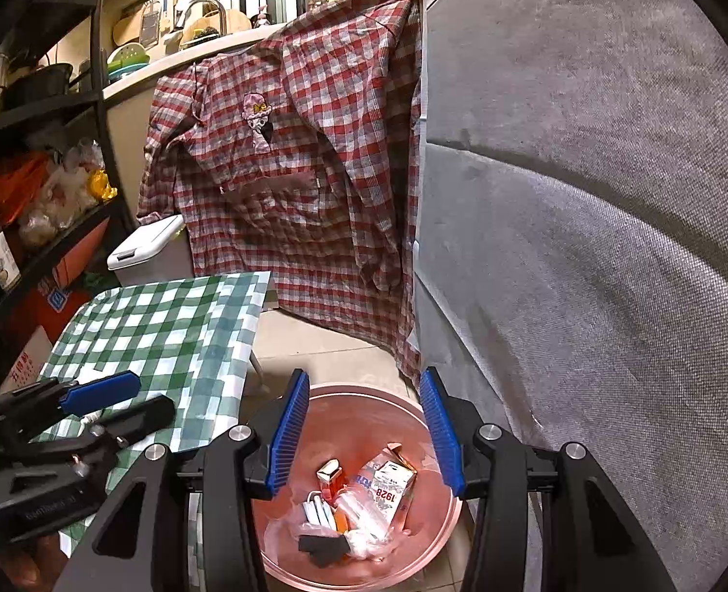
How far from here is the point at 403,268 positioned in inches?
21.37

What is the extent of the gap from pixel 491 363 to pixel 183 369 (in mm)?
363

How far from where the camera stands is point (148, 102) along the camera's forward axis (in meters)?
0.54

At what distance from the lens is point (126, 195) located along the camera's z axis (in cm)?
68.3

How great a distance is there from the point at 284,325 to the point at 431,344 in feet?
1.85

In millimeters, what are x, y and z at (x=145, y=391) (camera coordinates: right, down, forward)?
(-287, 123, 300)

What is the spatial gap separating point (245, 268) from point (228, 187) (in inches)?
10.61

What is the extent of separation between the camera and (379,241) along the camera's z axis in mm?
519

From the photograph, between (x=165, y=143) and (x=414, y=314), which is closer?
(x=414, y=314)

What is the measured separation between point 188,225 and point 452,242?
29.68 inches

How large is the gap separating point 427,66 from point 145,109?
2.574ft

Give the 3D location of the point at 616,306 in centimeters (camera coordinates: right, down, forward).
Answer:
(11.9, 0.4, 10.4)

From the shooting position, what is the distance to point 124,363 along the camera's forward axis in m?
0.34

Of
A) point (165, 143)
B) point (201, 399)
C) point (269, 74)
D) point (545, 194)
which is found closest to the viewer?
point (545, 194)

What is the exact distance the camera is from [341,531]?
36.6cm

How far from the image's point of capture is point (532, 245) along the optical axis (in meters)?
0.17

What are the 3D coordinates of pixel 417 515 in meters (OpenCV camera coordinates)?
(0.073, 0.297, 0.321)

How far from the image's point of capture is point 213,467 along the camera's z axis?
6.0cm

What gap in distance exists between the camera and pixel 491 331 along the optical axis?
24.2 cm

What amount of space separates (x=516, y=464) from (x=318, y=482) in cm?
46.2

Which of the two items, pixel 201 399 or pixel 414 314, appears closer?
pixel 201 399

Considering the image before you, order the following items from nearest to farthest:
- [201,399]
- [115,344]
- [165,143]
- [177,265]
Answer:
[201,399] → [115,344] → [165,143] → [177,265]

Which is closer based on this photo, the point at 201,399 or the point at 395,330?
the point at 201,399
